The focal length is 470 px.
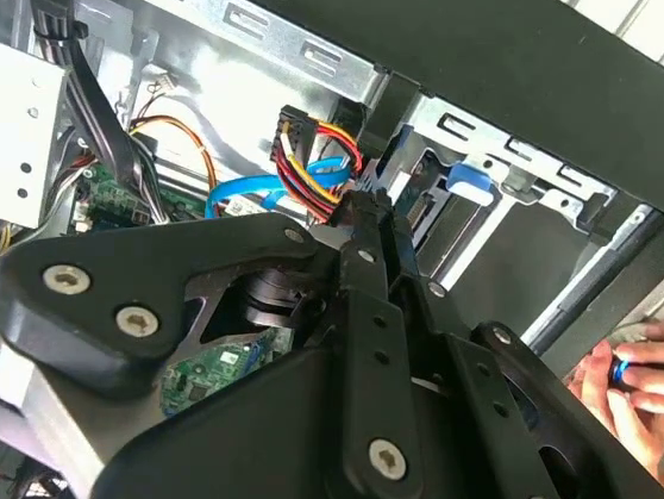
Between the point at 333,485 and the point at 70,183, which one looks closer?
the point at 333,485

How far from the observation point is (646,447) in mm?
409

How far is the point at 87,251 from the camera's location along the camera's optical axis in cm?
7.6

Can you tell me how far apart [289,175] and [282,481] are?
0.405 feet

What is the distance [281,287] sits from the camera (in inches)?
4.35

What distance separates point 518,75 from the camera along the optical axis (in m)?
0.135

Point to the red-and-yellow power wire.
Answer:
(305, 178)

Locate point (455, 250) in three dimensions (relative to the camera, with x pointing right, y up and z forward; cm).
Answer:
(5.0, 0.0, 19.0)

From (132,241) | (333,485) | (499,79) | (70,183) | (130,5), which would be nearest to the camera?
(333,485)

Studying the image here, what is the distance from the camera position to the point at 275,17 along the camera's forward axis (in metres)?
0.128

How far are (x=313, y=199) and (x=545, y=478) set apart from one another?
0.379 feet

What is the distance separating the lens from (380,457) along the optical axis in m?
0.062

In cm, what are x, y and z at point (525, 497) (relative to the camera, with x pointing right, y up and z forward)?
(2.8, -3.5, 6.6)

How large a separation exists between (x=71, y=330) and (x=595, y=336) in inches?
7.52

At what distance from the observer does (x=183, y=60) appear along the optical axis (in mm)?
290

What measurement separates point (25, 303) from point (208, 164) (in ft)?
0.802

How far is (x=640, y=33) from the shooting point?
0.298 meters

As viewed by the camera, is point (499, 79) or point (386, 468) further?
point (499, 79)
